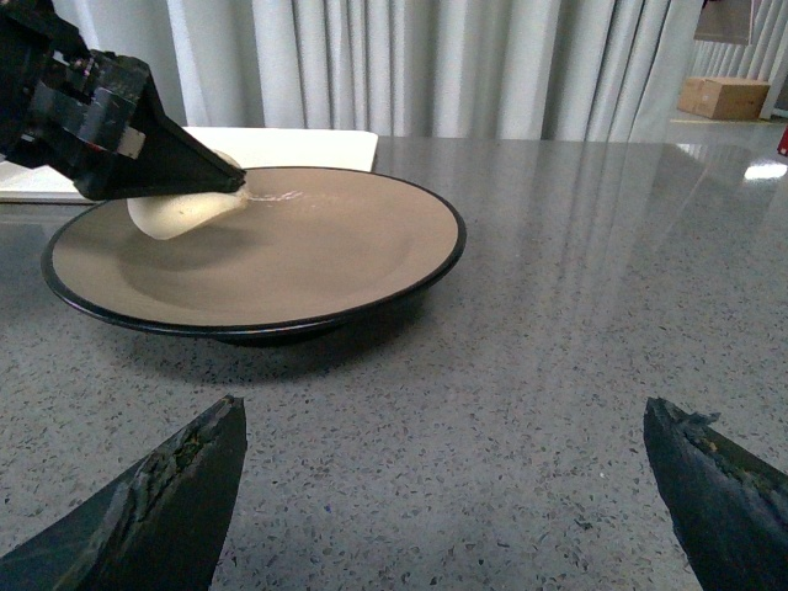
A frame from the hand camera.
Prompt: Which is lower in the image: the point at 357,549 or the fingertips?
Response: The point at 357,549.

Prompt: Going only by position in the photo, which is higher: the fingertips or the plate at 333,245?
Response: The plate at 333,245.

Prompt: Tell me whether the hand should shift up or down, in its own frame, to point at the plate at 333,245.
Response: Down.

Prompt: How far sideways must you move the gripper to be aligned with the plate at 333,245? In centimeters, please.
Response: 4.9 centimeters left.

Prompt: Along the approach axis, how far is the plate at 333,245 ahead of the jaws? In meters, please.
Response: 0.222 meters.

